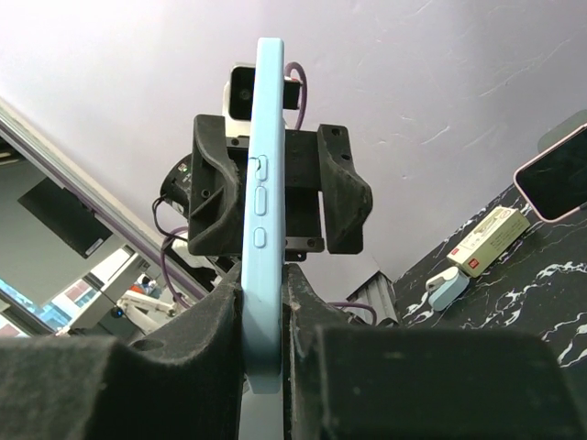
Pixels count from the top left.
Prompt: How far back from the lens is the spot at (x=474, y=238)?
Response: 60.4 cm

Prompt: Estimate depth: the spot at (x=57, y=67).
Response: 76.8 cm

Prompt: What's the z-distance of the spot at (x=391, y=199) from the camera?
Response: 79.6 cm

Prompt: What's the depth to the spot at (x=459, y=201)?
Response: 78.5 cm

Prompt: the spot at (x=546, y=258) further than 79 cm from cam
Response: No

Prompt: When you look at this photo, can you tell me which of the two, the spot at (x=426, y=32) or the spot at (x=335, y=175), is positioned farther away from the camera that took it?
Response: The spot at (x=426, y=32)

